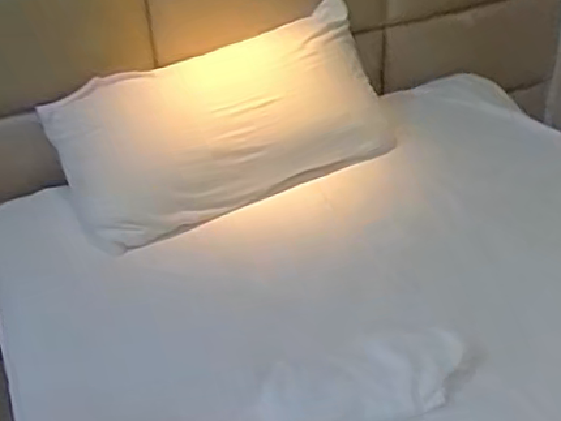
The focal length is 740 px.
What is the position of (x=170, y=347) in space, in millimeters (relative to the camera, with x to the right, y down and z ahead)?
(-184, 228, 1241)

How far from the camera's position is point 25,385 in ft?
3.807

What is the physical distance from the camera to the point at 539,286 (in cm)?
153.7

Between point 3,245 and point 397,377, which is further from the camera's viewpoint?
point 3,245

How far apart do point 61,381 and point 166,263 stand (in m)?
0.325

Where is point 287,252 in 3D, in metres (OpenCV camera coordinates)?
(0.014, 0.084, 1.486)

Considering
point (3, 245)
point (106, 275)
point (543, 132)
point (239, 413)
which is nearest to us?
point (239, 413)

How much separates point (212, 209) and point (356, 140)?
0.370m

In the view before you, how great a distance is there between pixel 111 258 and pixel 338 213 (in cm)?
48.7

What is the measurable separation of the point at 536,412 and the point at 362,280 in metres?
0.564

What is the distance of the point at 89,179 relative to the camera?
151.5cm

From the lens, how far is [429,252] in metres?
1.611

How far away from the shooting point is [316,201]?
5.165ft

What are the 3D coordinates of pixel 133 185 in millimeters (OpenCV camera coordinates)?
(-290, -49, 1466)

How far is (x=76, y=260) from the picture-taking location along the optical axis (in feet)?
4.787

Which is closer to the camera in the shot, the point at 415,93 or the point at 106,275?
the point at 106,275

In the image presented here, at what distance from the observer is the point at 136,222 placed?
142.3cm

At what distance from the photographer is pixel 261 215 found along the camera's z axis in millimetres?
1498

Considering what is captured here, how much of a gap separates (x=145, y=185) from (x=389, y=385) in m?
0.635

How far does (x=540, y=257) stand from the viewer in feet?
5.126

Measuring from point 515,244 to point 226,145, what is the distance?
668 millimetres

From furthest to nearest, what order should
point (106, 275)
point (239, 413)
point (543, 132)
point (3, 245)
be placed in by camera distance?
point (543, 132) → point (3, 245) → point (106, 275) → point (239, 413)
